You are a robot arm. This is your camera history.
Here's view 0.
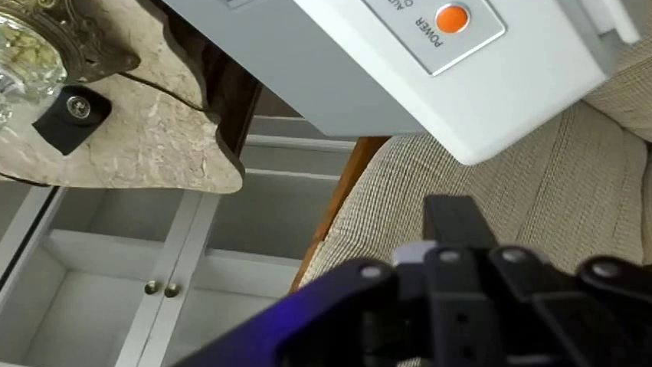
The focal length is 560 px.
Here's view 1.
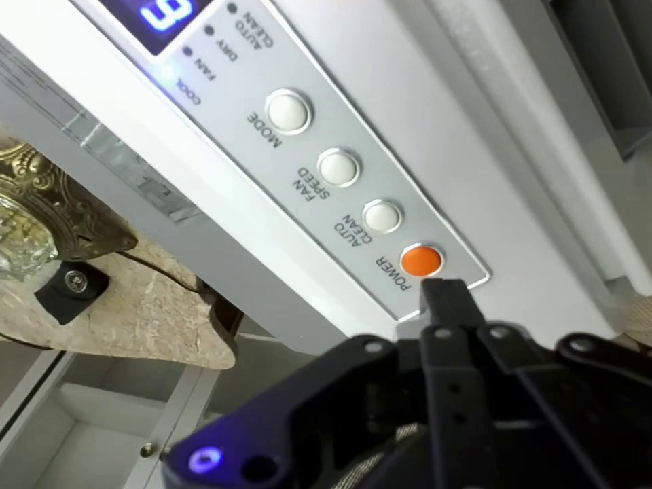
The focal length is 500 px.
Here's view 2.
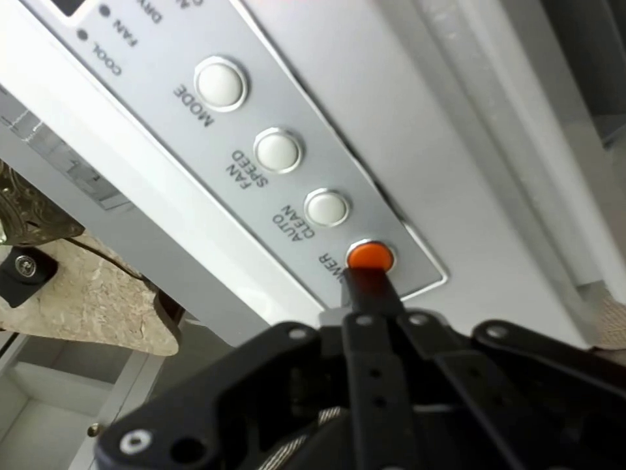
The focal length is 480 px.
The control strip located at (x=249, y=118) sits 14.2 cm from the camera.
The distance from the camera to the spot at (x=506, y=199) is 15.9 cm.
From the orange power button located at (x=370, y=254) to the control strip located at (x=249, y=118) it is 6.3 cm.
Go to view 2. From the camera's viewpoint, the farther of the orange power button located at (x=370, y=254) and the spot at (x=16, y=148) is the spot at (x=16, y=148).
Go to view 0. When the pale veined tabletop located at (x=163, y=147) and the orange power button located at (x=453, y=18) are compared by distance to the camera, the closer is the orange power button.
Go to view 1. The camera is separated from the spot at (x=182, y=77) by 16.2 cm.
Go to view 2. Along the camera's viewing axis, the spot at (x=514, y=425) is 8.3 cm out.
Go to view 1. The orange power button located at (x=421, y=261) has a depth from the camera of 19.6 cm.
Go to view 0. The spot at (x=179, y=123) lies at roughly 84.6 cm from the camera.
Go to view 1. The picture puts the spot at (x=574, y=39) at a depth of 20.3 cm.
